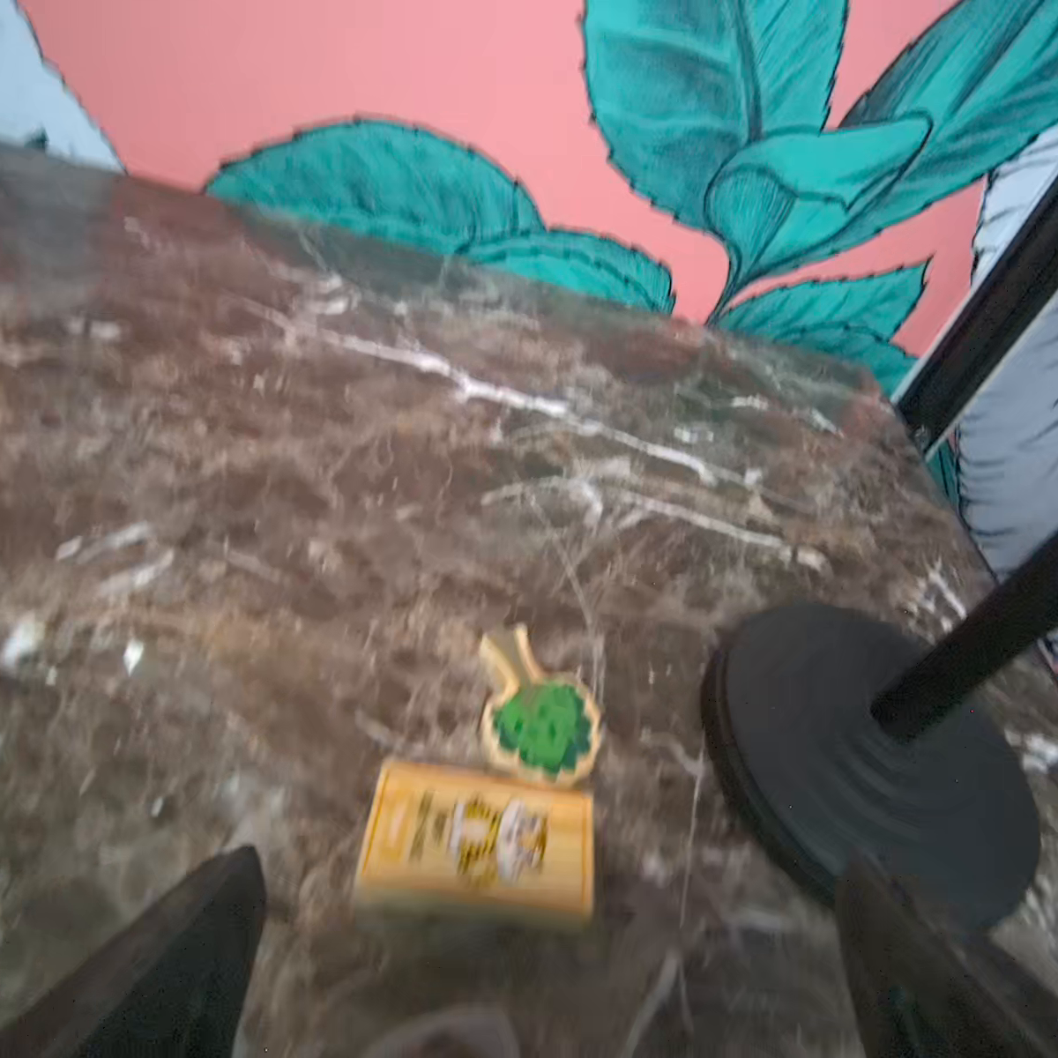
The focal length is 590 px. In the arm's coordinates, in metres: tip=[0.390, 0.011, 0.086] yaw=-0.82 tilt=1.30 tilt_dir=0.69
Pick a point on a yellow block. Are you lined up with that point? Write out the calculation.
Yellow block: pixel (477, 844)
Spot straight below the gripper: (483, 1003)
Gap right in the image ≈ -0.006 m
Gap up in the image ≈ 0.029 m
Image right, in the arm's axes = (cos(yaw), sin(yaw)) = (cos(-0.82), sin(-0.82)) = (0.682, -0.731)
Image up, in the arm's axes = (-sin(yaw), cos(yaw)) = (0.731, 0.682)
Move = gap right · image right + gap up · image up = -0.006 · (0.682, -0.731) + 0.029 · (0.731, 0.682) = (0.017, 0.024) m
Goal = tip + move = (0.390, 0.011) + (0.017, 0.024) = (0.407, 0.035) m
Distance to move = √(0.017² + 0.024²) = 0.029 m
Lined up (within 0.02 m)? 0.029 ≥ 0.02, so no
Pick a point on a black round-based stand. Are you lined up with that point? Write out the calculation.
Black round-based stand: pixel (869, 779)
Spot straight below the gripper: (483, 1003)
Gap right in the image ≈ 0.122 m
Gap up in the image ≈ 0.061 m
Image right, in the arm's axes = (cos(yaw), sin(yaw)) = (cos(-0.82), sin(-0.82)) = (0.682, -0.731)
Image up, in the arm's axes = (-sin(yaw), cos(yaw)) = (0.731, 0.682)
Move = gap right · image right + gap up · image up = 0.122 · (0.682, -0.731) + 0.061 · (0.731, 0.682) = (0.128, -0.048) m
Goal = tip + move = (0.390, 0.011) + (0.128, -0.048) = (0.518, -0.037) m
Distance to move = √(0.128² + (-0.048)²) = 0.137 m
Lined up (within 0.02 m)? 0.137 ≥ 0.02, so no
